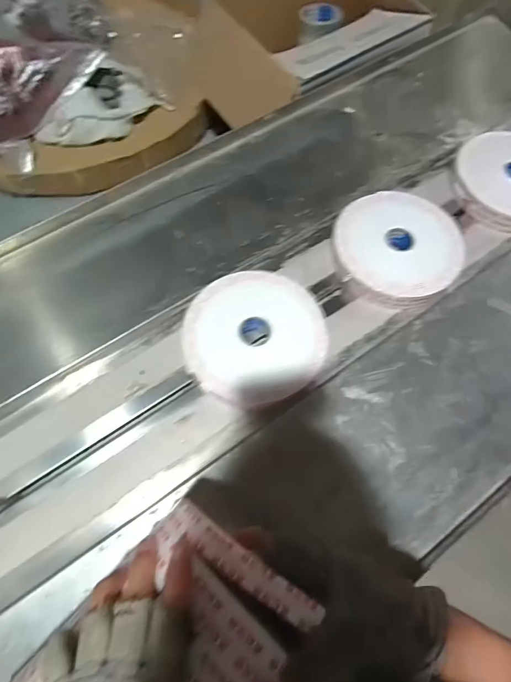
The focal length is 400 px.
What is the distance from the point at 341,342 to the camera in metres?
0.545

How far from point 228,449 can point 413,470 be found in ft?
0.708

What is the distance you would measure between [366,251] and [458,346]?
7.15 inches

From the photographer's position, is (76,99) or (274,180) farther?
(76,99)

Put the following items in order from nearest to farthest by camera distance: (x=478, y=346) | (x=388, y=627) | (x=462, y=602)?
(x=388, y=627)
(x=478, y=346)
(x=462, y=602)

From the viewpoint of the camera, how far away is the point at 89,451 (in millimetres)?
504

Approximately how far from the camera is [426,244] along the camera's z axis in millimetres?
581

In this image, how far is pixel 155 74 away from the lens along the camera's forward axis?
0.944 m

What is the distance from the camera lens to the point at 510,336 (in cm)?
53.7

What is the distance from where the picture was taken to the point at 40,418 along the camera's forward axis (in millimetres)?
499

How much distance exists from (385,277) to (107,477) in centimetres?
45.2

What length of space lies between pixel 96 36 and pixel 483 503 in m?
1.179

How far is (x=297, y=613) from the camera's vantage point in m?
0.257

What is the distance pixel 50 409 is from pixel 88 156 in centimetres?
57.1

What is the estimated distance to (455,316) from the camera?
53.5 cm

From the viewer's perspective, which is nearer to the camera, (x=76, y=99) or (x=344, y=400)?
(x=344, y=400)

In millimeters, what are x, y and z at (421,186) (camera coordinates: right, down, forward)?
(276, -256, 671)

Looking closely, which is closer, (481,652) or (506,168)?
(481,652)

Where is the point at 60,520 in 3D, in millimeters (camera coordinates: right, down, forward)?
(-227, 209, 472)

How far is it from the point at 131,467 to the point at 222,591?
272 mm

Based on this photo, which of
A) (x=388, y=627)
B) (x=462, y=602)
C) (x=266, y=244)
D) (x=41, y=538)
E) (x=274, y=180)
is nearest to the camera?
(x=388, y=627)

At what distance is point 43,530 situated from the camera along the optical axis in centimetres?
46.5

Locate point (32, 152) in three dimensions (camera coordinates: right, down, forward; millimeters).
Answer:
(-489, -412, 886)
